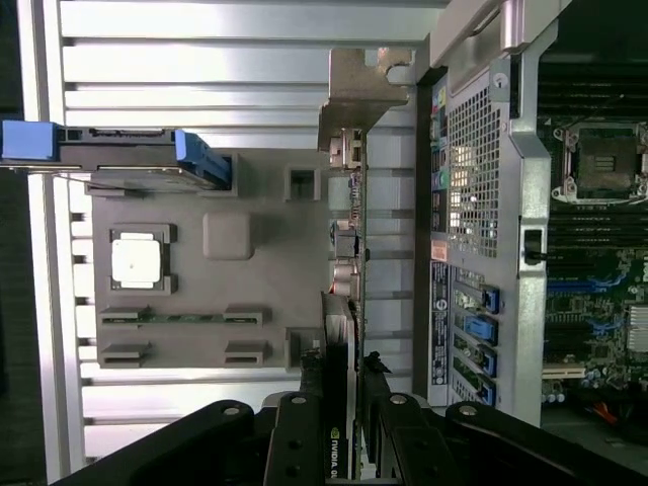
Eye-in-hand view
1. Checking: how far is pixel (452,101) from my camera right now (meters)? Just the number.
0.318
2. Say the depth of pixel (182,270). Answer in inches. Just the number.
14.7
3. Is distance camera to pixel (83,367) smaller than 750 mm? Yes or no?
Yes.
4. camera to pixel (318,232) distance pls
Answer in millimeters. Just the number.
378
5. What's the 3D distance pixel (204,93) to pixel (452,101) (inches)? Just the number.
8.7
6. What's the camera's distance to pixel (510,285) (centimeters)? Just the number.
23.1
